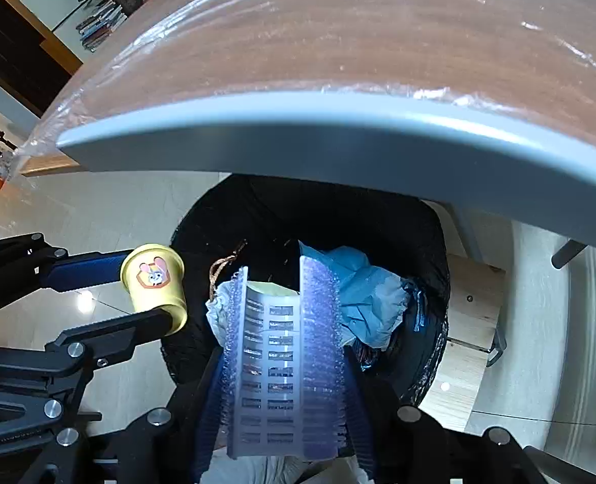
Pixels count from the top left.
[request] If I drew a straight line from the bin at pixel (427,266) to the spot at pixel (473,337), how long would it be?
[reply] About 22.5 cm apart.
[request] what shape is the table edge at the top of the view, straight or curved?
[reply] curved
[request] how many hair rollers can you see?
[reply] there is one hair roller.
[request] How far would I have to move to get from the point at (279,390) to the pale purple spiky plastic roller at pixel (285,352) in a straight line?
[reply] I get 1.4 cm.
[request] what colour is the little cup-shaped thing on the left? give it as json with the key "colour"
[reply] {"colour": "yellow"}
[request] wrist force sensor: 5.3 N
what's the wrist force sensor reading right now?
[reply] 5.3 N
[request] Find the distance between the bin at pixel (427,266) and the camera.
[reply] About 22.9 cm.
